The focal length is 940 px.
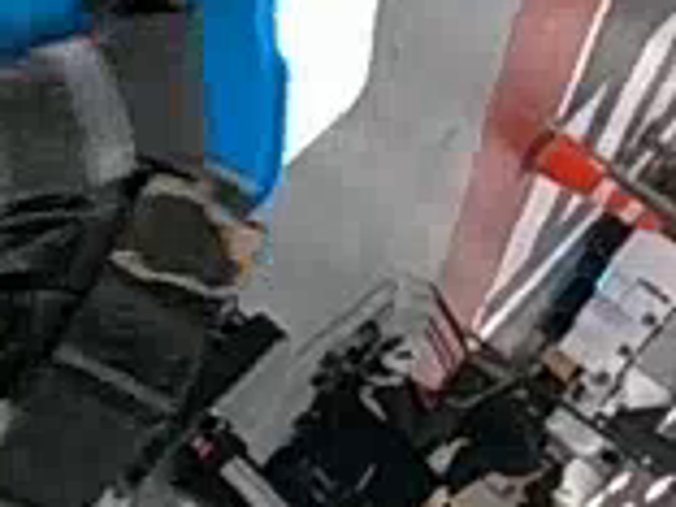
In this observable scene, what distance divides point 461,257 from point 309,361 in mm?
1428

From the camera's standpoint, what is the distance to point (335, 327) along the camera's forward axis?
14.226 feet

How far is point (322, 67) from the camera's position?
2.346 feet

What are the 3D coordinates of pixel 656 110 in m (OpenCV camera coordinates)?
(2.201, -1.007, 6.898)

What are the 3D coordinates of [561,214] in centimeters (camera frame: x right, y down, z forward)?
(147.9, -26.4, 658.7)

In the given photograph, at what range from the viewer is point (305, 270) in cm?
351.1

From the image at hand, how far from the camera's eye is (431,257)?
4.92 meters

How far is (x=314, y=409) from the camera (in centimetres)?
462.7

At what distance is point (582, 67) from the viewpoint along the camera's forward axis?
15.380 ft

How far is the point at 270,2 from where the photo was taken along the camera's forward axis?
18.35 inches

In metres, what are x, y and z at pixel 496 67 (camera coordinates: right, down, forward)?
(0.595, -0.721, 3.725)

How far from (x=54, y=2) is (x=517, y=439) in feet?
13.72

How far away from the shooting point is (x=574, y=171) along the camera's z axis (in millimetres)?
4909

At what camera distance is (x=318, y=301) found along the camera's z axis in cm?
388.6
